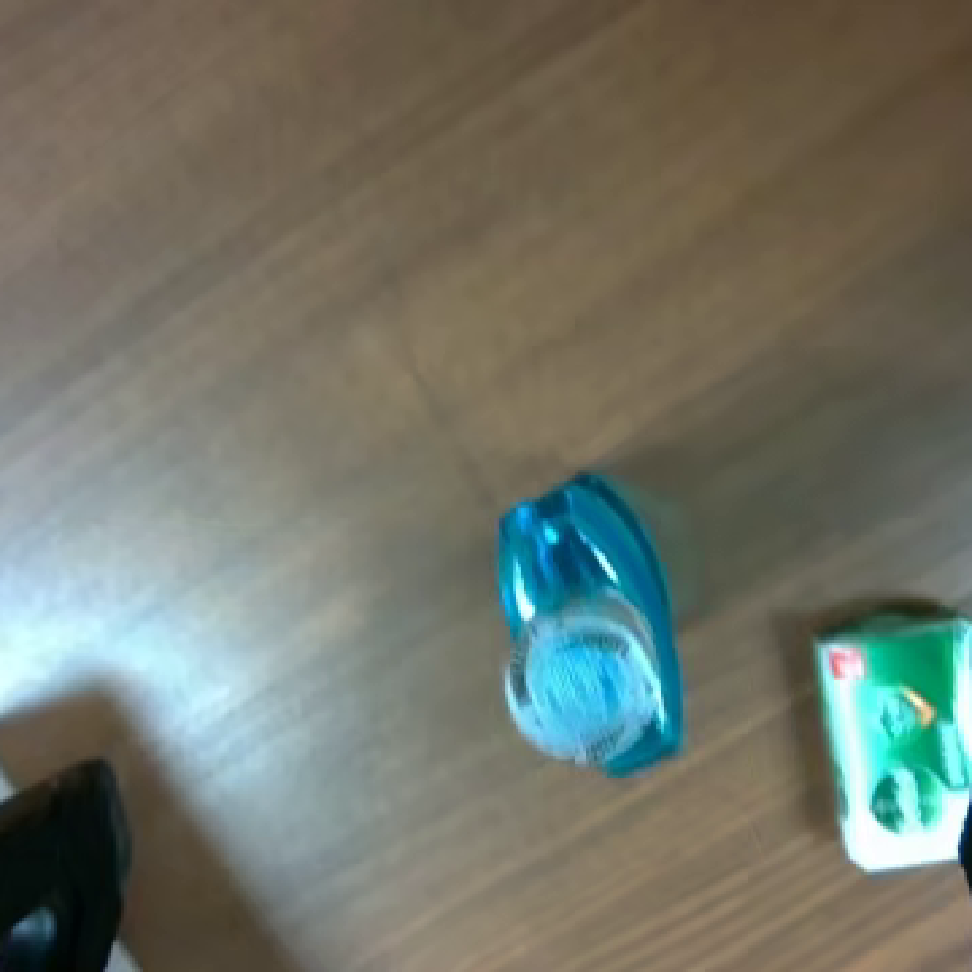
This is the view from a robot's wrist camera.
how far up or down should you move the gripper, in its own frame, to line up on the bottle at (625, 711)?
76 mm down

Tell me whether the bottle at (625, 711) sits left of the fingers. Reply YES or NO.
NO

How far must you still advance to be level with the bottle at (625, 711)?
roughly 109 mm

